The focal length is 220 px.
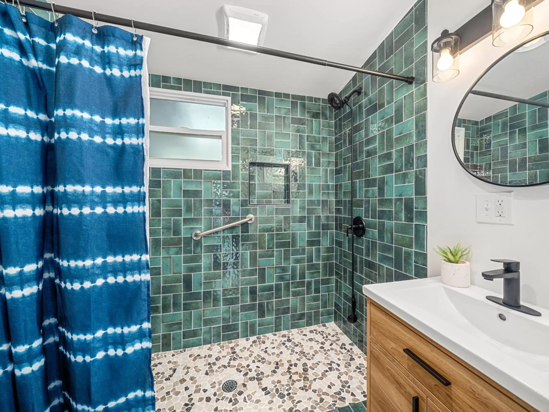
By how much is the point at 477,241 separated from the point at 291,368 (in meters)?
1.52

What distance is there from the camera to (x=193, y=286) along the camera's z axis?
2.03 m

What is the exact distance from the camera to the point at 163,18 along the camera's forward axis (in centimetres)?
145

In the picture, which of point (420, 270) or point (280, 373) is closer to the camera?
point (420, 270)

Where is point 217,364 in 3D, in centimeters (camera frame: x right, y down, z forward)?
(-44, 125, 179)

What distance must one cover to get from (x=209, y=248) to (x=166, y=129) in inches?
44.5

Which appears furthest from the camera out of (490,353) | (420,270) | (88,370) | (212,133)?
(212,133)

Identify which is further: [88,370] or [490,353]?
[88,370]

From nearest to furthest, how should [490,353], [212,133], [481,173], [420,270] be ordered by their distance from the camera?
[490,353] < [481,173] < [420,270] < [212,133]

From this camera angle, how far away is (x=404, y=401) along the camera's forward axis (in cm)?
79

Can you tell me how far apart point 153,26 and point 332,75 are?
1.44 meters

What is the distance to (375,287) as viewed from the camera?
1005 mm

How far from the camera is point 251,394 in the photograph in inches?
58.5

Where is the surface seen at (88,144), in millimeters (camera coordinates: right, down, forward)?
(-629, -208, 792)

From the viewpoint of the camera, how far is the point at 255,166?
216cm

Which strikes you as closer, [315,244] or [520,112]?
[520,112]

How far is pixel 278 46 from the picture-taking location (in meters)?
1.64

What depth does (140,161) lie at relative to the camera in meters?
0.87

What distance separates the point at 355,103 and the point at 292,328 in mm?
2197

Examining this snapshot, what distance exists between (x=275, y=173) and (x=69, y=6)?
1709 millimetres

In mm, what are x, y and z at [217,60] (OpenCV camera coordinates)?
(-442, -1144, 1776)

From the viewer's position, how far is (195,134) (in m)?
2.12

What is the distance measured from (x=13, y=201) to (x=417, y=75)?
6.17 feet
